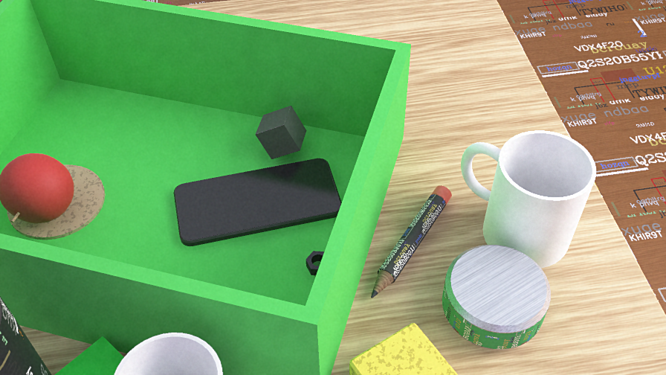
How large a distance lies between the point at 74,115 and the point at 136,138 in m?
0.080

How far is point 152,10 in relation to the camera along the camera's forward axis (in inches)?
27.59

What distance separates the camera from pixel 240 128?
0.759 meters

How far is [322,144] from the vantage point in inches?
29.21

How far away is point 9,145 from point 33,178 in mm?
142

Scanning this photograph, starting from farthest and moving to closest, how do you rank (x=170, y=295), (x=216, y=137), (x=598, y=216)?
(x=216, y=137)
(x=598, y=216)
(x=170, y=295)

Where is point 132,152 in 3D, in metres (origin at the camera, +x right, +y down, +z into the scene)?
(-0.203, -0.035, 0.737)

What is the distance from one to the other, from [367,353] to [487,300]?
107 mm

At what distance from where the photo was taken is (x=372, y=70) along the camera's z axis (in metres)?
0.681

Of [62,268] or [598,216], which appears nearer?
[62,268]

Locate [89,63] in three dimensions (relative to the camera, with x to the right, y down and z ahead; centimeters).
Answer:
(-26.1, -13.3, 78.2)

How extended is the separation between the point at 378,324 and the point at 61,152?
1.221 ft

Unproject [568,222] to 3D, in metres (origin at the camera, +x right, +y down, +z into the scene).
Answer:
(0.194, 0.029, 0.600)

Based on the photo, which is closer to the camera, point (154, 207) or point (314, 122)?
point (154, 207)

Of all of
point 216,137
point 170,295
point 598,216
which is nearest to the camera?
point 170,295

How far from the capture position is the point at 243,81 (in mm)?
738

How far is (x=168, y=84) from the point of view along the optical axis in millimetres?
772

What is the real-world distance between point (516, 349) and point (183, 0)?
1.829 meters

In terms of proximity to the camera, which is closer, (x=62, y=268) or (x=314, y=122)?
(x=62, y=268)

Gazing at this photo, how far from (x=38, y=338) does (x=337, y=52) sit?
0.360 m

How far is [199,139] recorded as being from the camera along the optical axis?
0.749 m

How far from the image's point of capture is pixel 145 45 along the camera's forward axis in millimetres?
739

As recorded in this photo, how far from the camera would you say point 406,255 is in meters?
0.636
